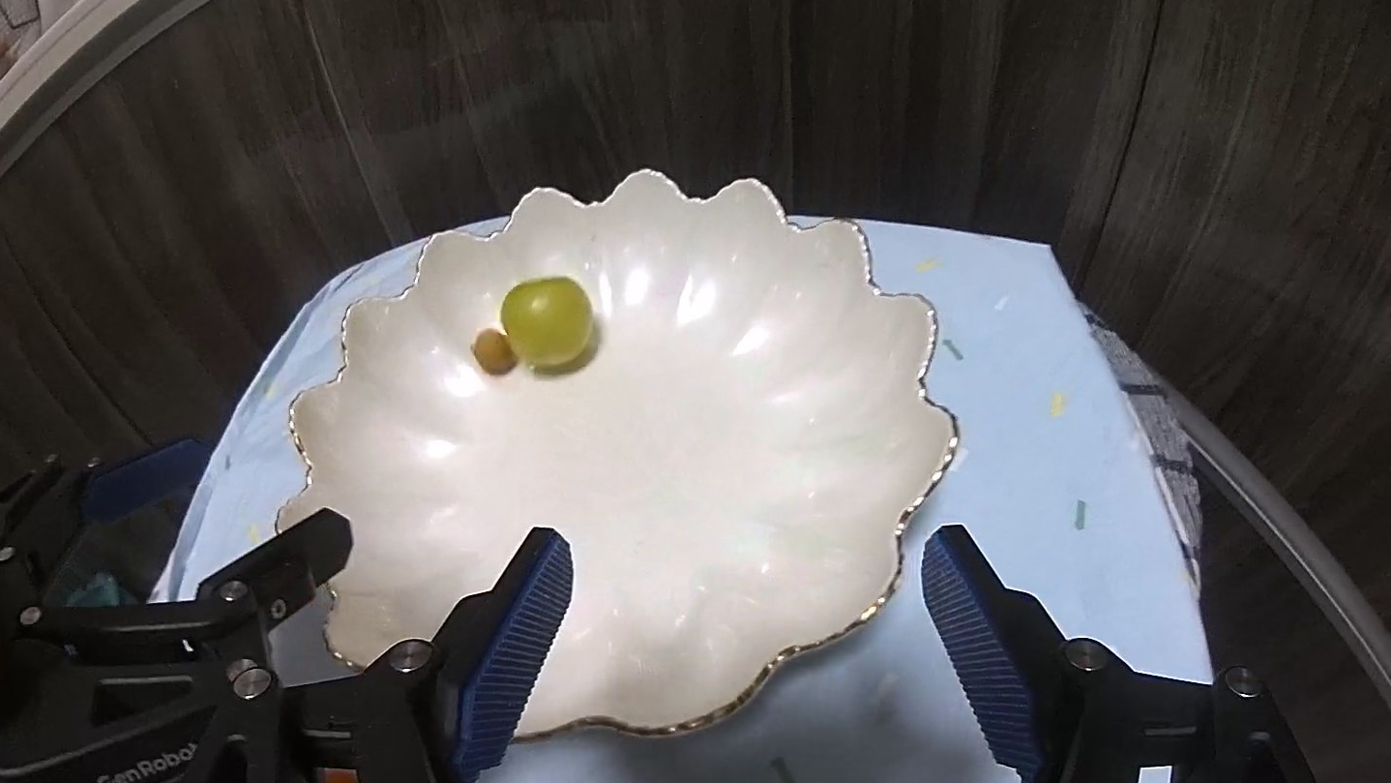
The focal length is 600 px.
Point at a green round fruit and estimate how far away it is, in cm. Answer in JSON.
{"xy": [546, 323], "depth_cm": 27.9}
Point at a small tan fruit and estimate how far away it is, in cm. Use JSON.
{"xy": [493, 349], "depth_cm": 29.7}
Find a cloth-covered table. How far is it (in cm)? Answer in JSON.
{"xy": [1027, 386], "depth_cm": 28.4}
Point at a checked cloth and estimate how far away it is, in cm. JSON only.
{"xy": [1164, 443], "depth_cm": 25.5}
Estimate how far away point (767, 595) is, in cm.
21.2
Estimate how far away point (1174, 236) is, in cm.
28.9
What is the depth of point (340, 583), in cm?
17.8
